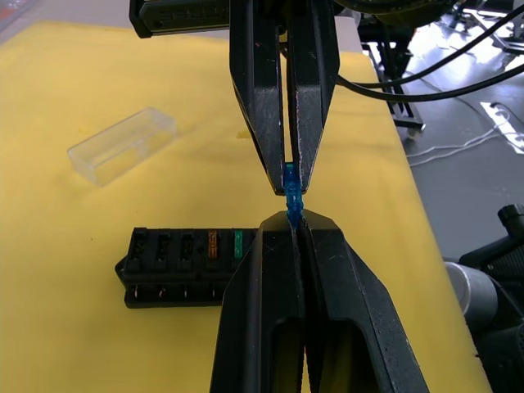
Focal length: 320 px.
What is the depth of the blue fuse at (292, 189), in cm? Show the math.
Physical size: about 1.8 cm
Edges: (289, 162), (297, 227)
Apparent size = sqrt((297 - 289)^2 + (227 - 162)^2) = 65 px
Depth = focal length * physical size / apparent size = 320 * 1.8 / 65 = 8.9 cm
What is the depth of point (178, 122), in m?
0.331
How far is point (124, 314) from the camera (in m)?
0.197
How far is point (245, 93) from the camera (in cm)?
9.2
